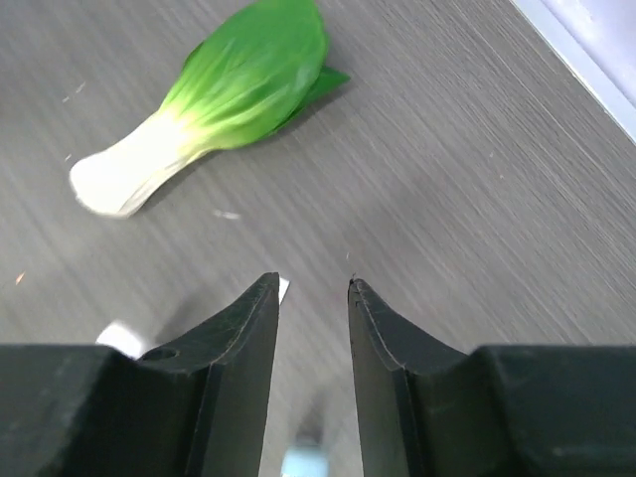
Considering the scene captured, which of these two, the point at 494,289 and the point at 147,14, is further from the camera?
the point at 147,14

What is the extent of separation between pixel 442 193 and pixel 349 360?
0.549ft

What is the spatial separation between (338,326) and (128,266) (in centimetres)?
19.4

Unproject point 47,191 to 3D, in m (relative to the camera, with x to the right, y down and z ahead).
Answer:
(-0.251, -0.043, 0.354)

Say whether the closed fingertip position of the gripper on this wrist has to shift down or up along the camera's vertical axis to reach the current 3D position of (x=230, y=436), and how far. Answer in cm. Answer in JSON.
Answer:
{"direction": "down", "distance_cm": 1.8}

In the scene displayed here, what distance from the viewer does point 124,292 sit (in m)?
0.345

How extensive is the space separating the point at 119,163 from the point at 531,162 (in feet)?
1.140

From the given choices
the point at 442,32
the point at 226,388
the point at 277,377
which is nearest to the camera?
the point at 226,388

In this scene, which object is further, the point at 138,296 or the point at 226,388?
the point at 138,296

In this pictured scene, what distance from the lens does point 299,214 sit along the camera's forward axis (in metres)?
0.346

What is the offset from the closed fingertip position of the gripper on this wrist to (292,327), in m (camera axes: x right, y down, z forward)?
(-0.021, 0.060, 0.189)

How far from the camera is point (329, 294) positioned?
0.340 meters

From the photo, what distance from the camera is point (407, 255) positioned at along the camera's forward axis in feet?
1.118

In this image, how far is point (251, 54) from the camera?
0.290 metres

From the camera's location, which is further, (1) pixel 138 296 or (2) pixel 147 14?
(2) pixel 147 14

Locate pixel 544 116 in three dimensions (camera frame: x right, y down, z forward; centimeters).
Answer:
(20.3, -11.0, 34.8)

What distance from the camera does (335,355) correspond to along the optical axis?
335 mm

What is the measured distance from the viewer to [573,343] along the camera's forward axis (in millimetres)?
331

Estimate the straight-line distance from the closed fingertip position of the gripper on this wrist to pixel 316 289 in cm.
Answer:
19.3

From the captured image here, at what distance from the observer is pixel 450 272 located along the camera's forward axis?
0.339m

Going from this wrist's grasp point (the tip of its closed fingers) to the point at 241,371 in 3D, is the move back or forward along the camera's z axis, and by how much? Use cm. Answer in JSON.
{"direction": "back", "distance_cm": 6.9}

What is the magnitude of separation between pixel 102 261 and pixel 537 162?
0.399 meters

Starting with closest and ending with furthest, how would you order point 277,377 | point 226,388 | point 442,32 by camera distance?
point 226,388, point 277,377, point 442,32

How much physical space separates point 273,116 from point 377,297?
22.6 centimetres

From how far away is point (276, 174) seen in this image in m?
0.350

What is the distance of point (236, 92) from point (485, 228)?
237 mm

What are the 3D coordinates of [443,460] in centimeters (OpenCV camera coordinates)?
(1.6, 2.8, 4.9)
